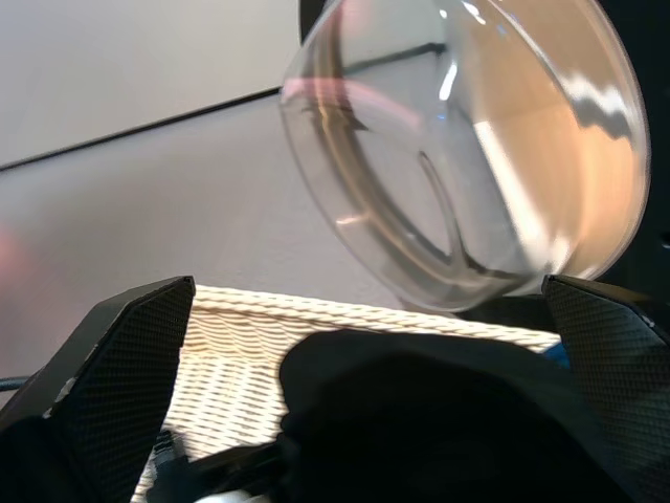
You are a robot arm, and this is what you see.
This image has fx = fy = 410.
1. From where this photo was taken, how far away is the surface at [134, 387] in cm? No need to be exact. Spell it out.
Eight centimetres.
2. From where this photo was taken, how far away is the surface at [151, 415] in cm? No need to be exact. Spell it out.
Eight centimetres.
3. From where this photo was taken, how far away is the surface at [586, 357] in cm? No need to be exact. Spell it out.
Nine centimetres.
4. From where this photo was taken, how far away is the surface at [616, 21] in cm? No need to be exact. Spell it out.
Seventeen centimetres.
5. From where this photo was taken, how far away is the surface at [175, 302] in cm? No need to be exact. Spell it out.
Nine centimetres.
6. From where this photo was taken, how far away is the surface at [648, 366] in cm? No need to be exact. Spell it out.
Seven centimetres.
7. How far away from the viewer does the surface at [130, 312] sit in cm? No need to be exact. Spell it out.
Eight centimetres.
